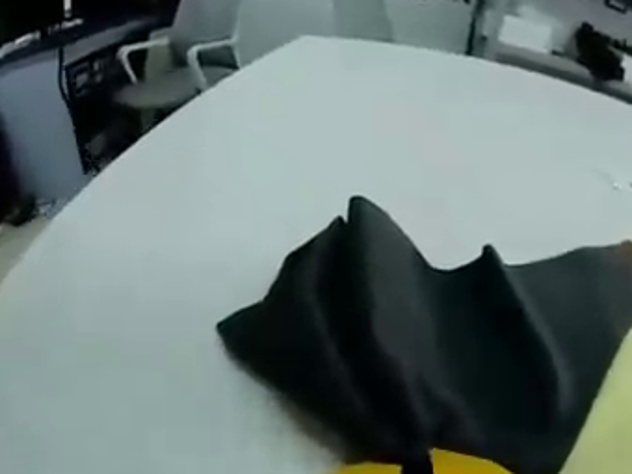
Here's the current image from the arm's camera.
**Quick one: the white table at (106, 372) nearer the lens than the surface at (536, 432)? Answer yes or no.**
no

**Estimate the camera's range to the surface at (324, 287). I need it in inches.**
5.6 inches

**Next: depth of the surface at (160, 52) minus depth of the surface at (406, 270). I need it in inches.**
59.9 inches

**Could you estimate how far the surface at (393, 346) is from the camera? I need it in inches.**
4.8 inches

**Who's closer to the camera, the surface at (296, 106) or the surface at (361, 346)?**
the surface at (361, 346)

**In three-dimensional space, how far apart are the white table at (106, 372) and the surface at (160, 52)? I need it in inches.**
76.1 inches

